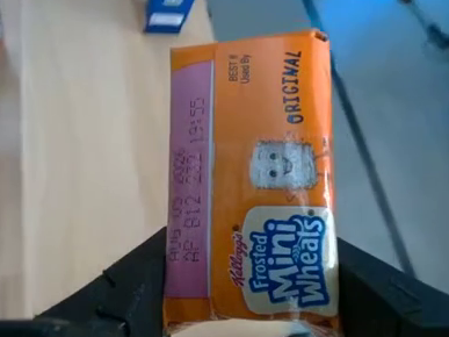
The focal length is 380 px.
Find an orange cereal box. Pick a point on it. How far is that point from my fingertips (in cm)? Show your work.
Where the fingertips would meet: at (243, 240), depth ≈ 10.9 cm
Orange cereal box: at (252, 263), depth ≈ 8.0 cm
Forward = object depth − fingertip depth = 8.0 − 10.9 = -2.9 cm
Right of the fingertips ≈ -0.1 cm
Down from the fingertips ≈ 0.0 cm
Straight-line distance = √(forward² + right² + down²) = √((-2.9)² + (-0.1)² + 0.0²) = 2.9 cm
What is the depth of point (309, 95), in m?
0.086
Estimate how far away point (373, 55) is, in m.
2.344
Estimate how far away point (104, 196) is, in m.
0.302
